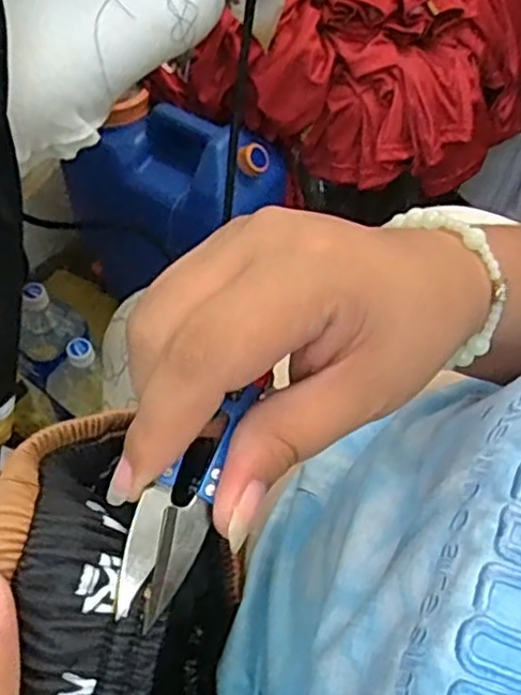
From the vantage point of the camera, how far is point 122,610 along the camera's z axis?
17.2cm

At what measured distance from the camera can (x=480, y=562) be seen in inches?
7.64

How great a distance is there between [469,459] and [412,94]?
788 mm

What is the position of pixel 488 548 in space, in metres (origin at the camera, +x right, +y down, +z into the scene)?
(0.063, 0.056, 0.194)

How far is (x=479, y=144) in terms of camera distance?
1030mm

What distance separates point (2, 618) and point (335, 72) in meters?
0.86

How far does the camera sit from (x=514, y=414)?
22.7cm

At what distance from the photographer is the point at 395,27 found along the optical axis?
0.89 metres

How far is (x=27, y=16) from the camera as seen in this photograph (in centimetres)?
48.6

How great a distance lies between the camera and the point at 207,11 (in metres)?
0.55

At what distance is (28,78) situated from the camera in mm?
469

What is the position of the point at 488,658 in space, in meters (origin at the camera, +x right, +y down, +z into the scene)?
(0.059, 0.080, 0.180)

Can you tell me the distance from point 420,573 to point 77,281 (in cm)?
116.3

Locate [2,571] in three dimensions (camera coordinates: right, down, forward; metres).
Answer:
(-0.061, 0.053, 0.169)

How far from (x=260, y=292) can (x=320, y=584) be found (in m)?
0.17

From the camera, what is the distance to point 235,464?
7.56 inches

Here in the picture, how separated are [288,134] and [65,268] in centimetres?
54.4
